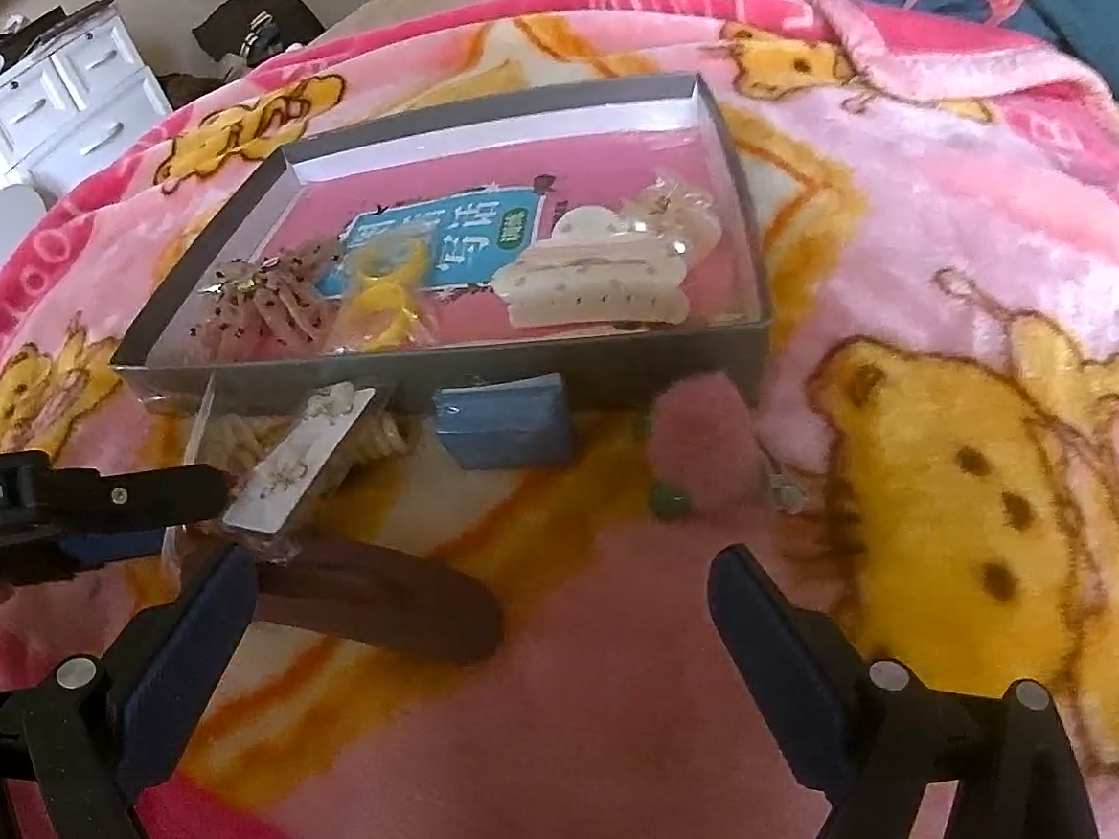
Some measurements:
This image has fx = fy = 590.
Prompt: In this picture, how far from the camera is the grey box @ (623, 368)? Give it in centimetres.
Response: 18.9 centimetres

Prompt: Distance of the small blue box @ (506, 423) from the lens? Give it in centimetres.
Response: 18.4 centimetres

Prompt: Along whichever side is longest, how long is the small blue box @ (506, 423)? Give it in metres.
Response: 0.043 metres

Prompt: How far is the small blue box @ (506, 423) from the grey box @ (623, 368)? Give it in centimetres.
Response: 4.3 centimetres

